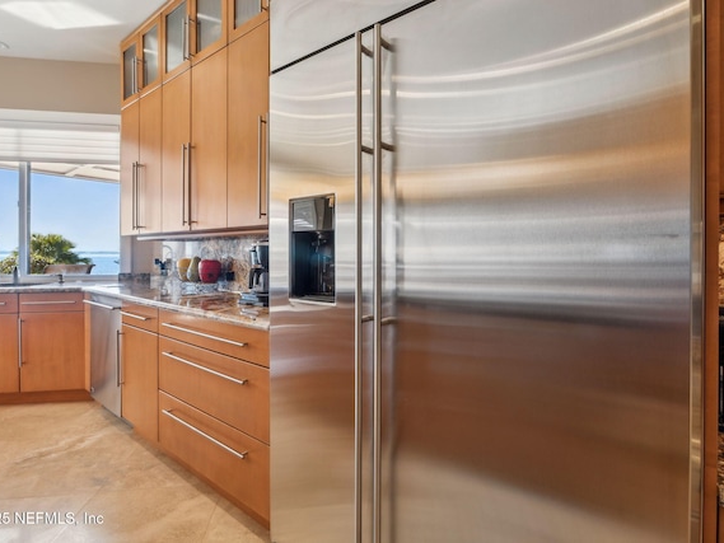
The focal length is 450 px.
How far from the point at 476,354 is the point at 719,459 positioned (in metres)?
0.50

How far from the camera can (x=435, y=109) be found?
1.14 meters

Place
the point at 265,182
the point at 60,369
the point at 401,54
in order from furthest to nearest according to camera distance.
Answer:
the point at 60,369 > the point at 265,182 > the point at 401,54

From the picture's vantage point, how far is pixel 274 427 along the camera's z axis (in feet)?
5.49

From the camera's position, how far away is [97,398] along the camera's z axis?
339cm

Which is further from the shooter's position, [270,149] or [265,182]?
[265,182]

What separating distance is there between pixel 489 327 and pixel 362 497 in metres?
0.69

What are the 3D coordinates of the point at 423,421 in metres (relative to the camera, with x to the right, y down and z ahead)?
(0.16, 0.40, 1.20)

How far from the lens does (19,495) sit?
224 cm

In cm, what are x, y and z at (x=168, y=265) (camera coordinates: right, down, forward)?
(-161, -5, 383)

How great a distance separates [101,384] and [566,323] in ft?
11.1

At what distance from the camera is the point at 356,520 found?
137 cm

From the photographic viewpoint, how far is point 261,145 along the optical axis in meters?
2.24

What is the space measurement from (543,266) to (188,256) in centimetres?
320

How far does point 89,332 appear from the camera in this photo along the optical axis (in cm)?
349

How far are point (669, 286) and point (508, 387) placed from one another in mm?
394

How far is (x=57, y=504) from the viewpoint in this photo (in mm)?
2162

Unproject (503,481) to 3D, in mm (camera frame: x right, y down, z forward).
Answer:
(327, 485, 1046)

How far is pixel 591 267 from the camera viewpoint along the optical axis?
897mm

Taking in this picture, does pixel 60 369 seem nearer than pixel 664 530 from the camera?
No

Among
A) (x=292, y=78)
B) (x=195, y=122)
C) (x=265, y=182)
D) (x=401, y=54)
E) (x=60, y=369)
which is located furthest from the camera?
(x=60, y=369)

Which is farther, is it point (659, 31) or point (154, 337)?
point (154, 337)

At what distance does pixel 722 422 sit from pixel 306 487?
1.21 meters
